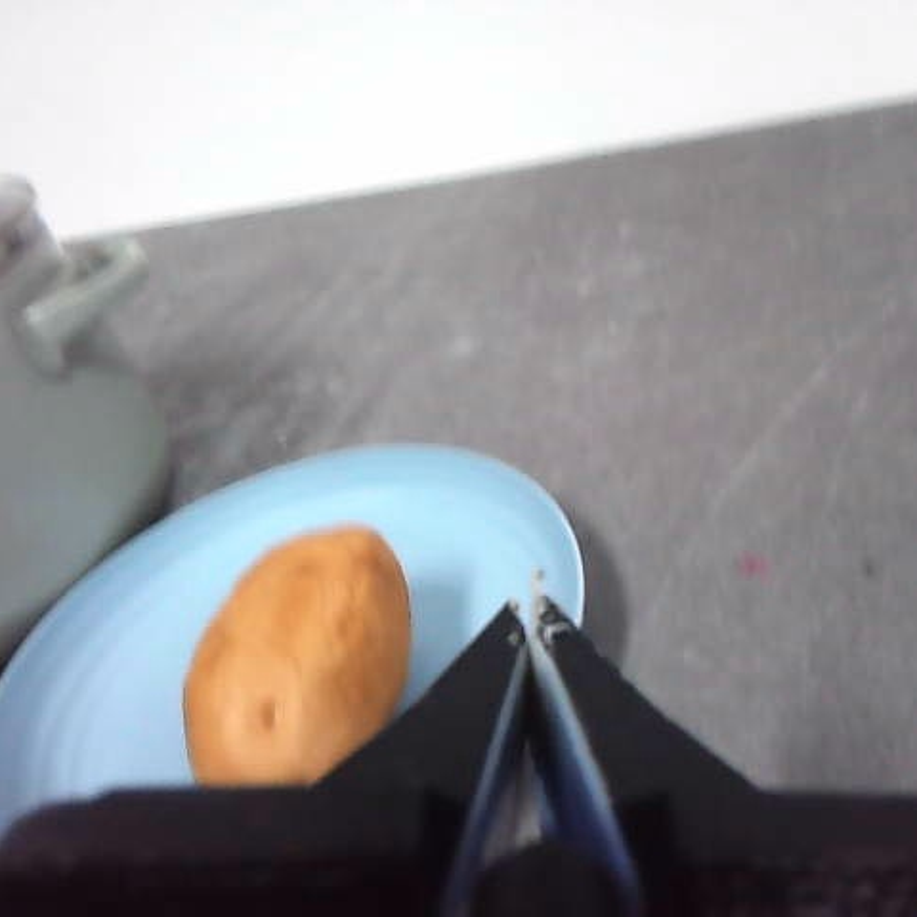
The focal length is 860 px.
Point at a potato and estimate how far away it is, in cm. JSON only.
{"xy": [297, 673], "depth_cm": 23.3}
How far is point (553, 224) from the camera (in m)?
0.612
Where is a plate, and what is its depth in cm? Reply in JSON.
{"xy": [81, 721], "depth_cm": 29.5}
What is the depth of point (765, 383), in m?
0.387
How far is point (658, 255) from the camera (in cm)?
53.0
